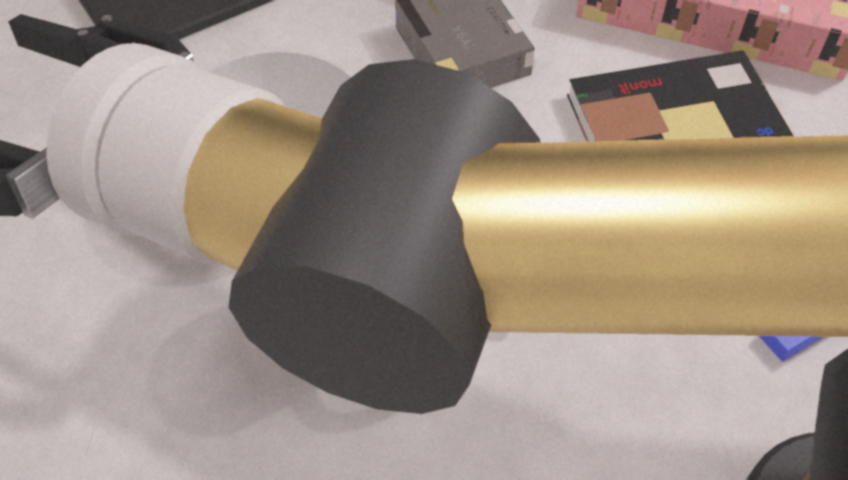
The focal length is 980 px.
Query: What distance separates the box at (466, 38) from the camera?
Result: Roughly 73.0 cm
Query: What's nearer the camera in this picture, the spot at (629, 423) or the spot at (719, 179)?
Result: The spot at (719, 179)
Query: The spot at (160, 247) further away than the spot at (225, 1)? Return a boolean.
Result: False
